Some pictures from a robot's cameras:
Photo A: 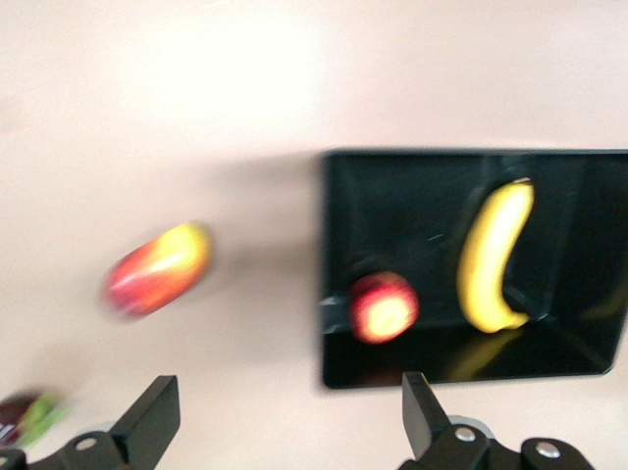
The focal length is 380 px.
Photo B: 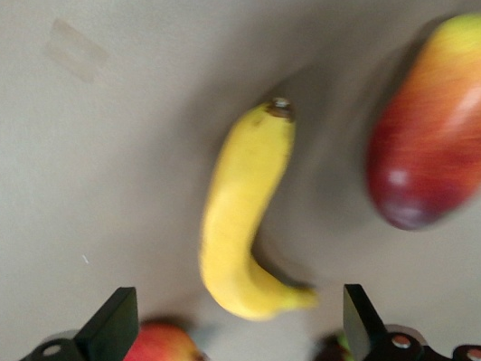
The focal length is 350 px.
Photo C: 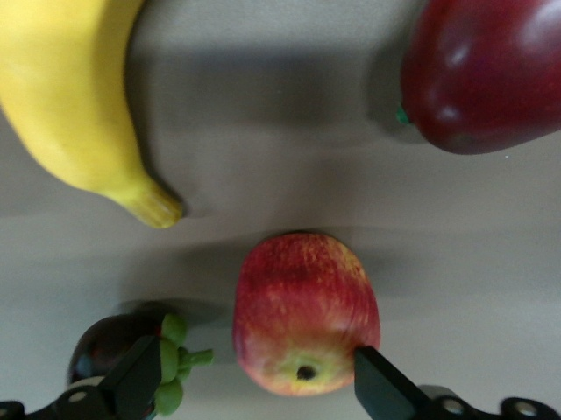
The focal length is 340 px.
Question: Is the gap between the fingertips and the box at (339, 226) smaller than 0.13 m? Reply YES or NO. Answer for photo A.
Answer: NO

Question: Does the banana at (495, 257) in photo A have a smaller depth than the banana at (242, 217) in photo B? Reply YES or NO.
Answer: NO

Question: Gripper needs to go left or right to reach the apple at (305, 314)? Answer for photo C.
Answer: right

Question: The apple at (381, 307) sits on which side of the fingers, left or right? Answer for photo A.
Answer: right

